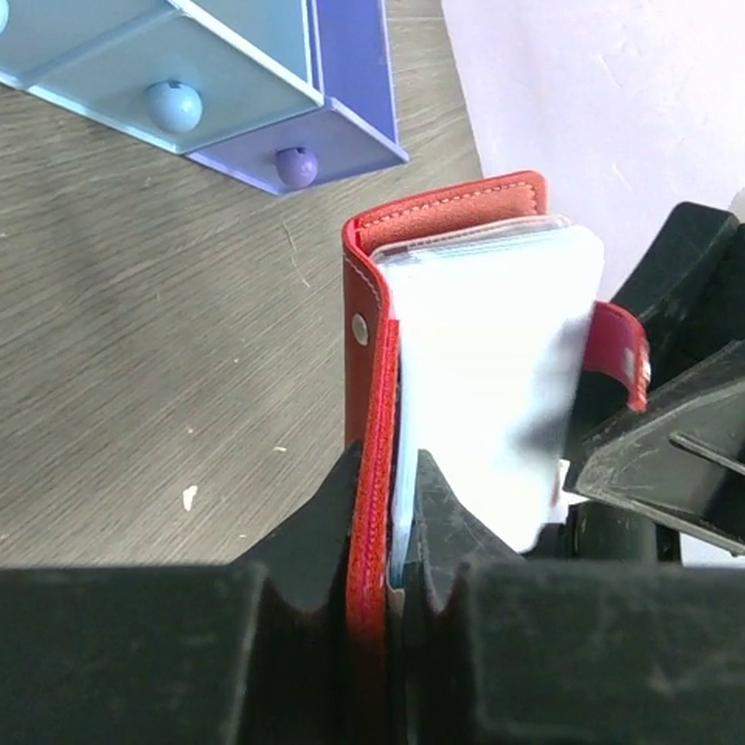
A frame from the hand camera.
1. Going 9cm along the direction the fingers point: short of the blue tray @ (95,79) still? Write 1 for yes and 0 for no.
1
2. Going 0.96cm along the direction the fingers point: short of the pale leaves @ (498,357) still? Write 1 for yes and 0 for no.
1
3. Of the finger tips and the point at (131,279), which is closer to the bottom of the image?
the finger tips
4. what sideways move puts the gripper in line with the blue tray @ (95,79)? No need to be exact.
10cm left
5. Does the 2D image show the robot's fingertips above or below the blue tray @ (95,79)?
below
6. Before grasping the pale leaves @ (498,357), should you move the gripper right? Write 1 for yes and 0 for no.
1
